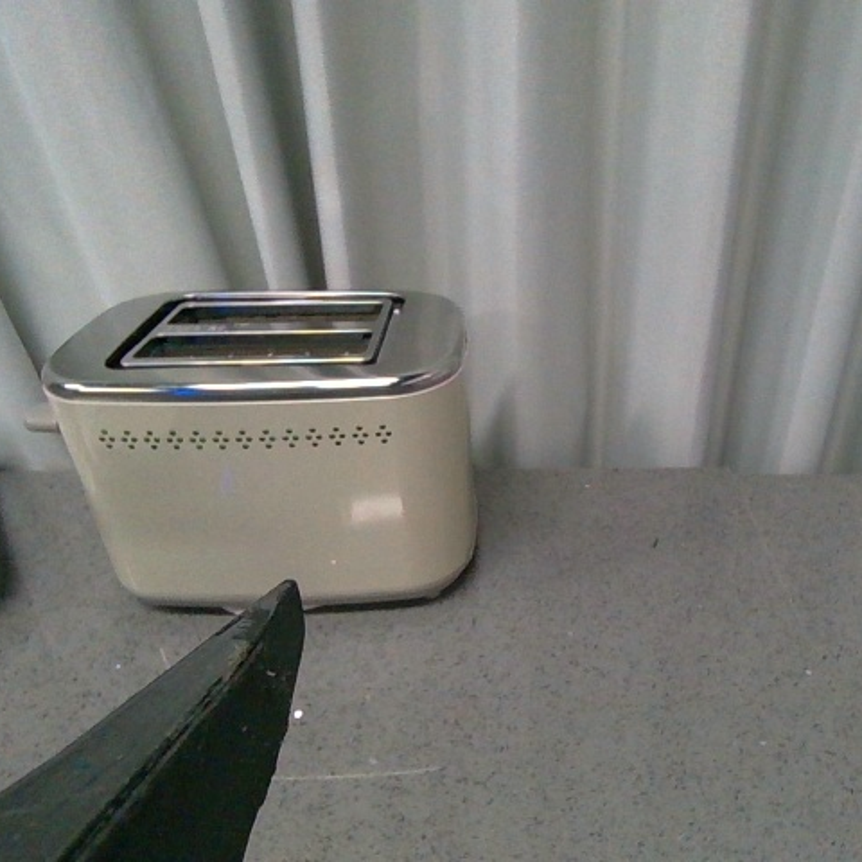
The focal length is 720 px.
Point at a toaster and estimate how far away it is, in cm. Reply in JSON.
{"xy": [272, 451], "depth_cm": 41.9}
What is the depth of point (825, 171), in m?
0.55
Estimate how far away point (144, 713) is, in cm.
7.1
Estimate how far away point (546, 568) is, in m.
0.54
